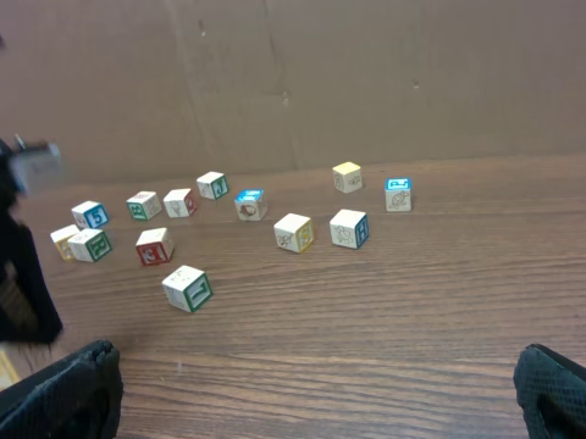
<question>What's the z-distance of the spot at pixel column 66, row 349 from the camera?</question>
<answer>37.7cm, roughly.</answer>
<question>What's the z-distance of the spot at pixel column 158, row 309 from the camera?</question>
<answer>40.1cm, roughly.</answer>
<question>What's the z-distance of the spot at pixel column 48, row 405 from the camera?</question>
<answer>7.3cm, roughly.</answer>
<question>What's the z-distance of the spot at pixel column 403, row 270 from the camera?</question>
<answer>38.0cm, roughly.</answer>
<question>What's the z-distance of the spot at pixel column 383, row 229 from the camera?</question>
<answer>44.7cm, roughly.</answer>
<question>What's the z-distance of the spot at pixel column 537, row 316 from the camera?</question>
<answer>29.8cm, roughly.</answer>
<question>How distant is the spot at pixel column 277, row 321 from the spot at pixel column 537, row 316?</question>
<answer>21.5cm</answer>
